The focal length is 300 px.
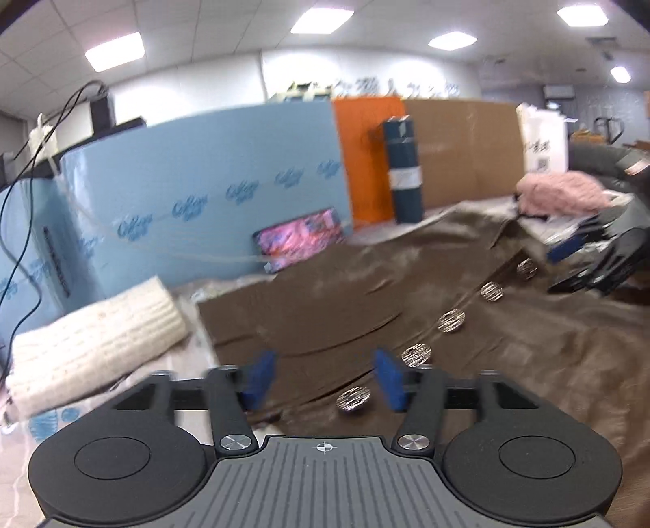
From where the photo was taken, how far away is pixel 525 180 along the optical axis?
1.611 ft

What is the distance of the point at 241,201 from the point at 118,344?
11.01 inches

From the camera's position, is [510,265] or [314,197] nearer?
[510,265]

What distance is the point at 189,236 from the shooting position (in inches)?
15.89

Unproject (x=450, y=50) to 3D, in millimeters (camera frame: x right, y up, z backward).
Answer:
(2147, 3981, -3827)

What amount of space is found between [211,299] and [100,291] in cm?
19.0

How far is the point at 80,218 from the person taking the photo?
0.299m

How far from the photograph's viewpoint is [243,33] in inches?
101.37

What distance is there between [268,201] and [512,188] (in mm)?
700

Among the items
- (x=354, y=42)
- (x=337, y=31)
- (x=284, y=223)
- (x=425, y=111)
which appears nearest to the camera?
(x=284, y=223)

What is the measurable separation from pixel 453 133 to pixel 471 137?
6.3 centimetres

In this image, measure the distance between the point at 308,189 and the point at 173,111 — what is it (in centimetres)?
374.1

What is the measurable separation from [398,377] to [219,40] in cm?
400.3

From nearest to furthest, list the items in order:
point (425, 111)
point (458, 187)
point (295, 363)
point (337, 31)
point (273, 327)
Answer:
point (295, 363)
point (273, 327)
point (425, 111)
point (458, 187)
point (337, 31)

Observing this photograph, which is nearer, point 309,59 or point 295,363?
point 295,363

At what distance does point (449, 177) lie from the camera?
687mm

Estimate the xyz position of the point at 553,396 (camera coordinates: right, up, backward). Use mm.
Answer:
(146, -75, -145)

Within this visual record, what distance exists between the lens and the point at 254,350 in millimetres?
257

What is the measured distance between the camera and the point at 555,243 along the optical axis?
14.77 inches

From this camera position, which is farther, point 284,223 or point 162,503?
point 284,223

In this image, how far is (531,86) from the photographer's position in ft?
12.900

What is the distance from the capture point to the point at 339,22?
2.750 meters

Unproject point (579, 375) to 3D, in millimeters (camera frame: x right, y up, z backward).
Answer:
(177, -67, -150)
